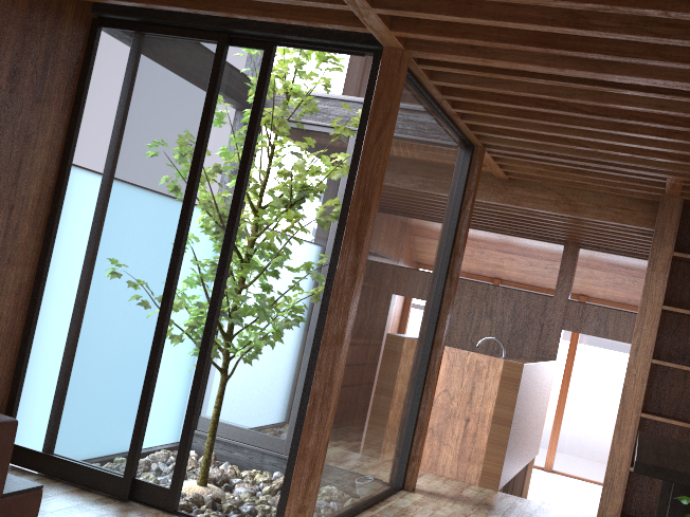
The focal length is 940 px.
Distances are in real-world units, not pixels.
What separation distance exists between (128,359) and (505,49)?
7.41 ft

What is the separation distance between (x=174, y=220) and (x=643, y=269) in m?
5.85

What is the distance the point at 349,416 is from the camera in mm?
4739

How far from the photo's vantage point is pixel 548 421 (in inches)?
443

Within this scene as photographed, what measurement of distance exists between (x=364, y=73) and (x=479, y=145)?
3.24 ft

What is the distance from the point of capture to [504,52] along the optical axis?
4036mm

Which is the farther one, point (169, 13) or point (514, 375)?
point (514, 375)

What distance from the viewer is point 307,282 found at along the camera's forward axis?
6458 mm

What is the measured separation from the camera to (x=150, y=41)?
461cm

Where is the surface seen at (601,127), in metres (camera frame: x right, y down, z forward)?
(1.34, -0.69, 4.93)

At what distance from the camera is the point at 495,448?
6.78 m

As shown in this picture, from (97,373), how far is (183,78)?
4.89 feet

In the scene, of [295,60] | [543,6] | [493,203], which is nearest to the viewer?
[543,6]

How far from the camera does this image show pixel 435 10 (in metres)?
3.59

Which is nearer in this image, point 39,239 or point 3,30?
point 3,30

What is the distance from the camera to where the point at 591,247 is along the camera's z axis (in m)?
9.14

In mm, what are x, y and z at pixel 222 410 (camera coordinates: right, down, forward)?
(-857, 1067, 6562)

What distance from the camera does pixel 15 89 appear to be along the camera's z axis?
4280 mm

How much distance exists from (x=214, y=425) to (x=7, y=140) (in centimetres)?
207

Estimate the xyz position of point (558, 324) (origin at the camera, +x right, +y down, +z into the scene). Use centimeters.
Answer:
(207, 64, 916)

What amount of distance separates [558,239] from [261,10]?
5.75 meters

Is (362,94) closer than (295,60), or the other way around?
(295,60)

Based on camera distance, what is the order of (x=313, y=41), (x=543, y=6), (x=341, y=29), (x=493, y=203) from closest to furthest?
(x=543, y=6)
(x=341, y=29)
(x=313, y=41)
(x=493, y=203)
